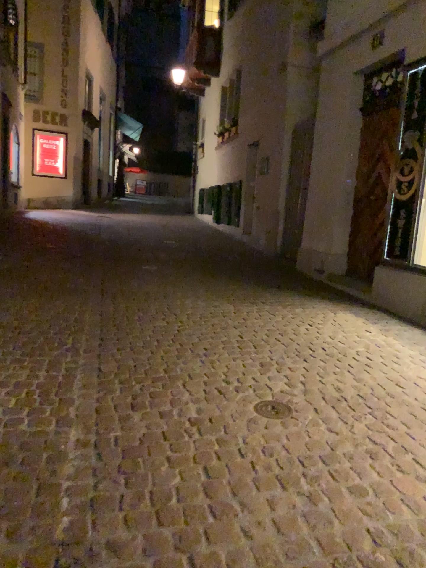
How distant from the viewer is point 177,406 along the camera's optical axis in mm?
2445

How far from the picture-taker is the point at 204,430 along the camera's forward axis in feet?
7.25

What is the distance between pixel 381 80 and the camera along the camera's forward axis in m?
4.76

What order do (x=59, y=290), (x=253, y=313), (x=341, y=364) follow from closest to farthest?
(x=341, y=364) < (x=253, y=313) < (x=59, y=290)

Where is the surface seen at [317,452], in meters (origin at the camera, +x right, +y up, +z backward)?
(0.46, -0.77, -2.06)

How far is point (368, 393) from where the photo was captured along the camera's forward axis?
8.82 feet

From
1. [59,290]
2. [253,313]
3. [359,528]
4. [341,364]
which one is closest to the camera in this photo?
[359,528]

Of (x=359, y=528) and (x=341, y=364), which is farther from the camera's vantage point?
(x=341, y=364)

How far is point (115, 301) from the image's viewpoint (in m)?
4.30

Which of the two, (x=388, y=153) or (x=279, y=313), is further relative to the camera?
(x=388, y=153)

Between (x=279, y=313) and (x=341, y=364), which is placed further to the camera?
(x=279, y=313)

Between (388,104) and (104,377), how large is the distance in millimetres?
3832

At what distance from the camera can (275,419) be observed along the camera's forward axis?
233cm

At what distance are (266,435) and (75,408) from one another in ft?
3.15

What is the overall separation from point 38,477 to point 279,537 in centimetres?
94

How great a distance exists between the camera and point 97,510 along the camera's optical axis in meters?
1.67

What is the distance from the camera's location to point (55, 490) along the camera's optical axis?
5.73ft

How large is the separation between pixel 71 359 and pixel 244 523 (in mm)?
1703

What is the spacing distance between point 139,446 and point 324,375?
1.32 m

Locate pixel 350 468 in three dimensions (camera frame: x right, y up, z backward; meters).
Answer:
(0.58, -0.80, -1.96)

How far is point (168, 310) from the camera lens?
4.12 metres

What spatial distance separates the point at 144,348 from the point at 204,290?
1697 mm

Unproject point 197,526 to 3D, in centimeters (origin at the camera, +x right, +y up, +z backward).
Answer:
(-5, -85, -161)
